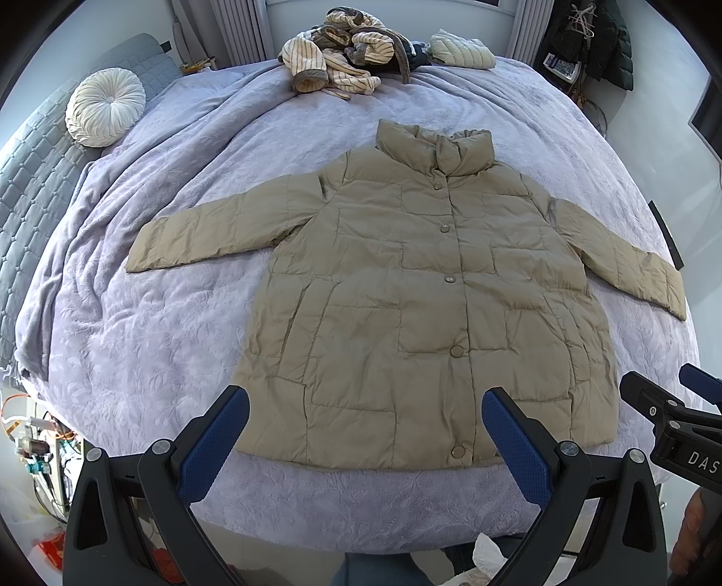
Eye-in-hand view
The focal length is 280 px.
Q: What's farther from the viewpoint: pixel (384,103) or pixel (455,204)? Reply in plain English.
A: Measured from the camera, the farther of pixel (384,103) and pixel (455,204) is pixel (384,103).
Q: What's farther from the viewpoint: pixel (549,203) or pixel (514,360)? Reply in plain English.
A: Measured from the camera, the farther of pixel (549,203) and pixel (514,360) is pixel (549,203).
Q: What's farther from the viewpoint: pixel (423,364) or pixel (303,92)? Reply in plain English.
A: Measured from the camera, the farther of pixel (423,364) and pixel (303,92) is pixel (303,92).
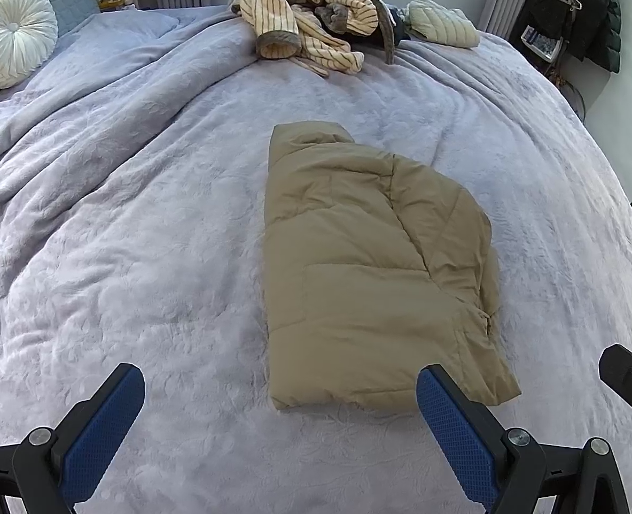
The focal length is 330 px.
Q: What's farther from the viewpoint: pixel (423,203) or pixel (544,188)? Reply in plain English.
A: Measured from the camera, the farther of pixel (423,203) and pixel (544,188) is pixel (544,188).
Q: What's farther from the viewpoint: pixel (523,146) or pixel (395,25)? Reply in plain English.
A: Measured from the camera, the farther of pixel (523,146) and pixel (395,25) is pixel (395,25).
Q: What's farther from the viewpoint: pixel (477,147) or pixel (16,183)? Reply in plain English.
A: Measured from the camera, the farther of pixel (477,147) and pixel (16,183) is pixel (477,147).
